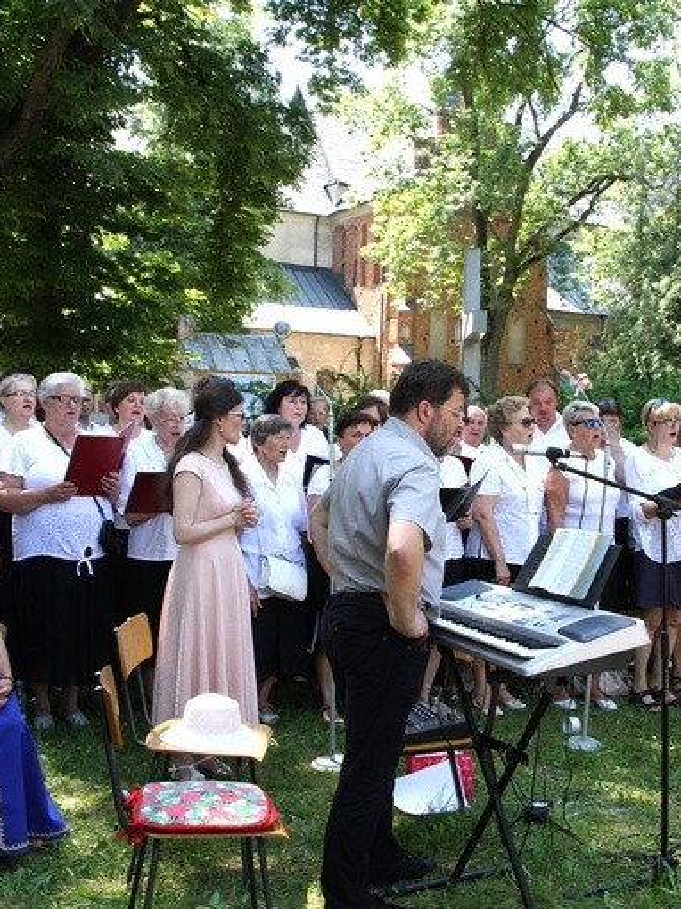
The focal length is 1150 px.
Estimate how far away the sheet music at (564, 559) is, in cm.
465.6
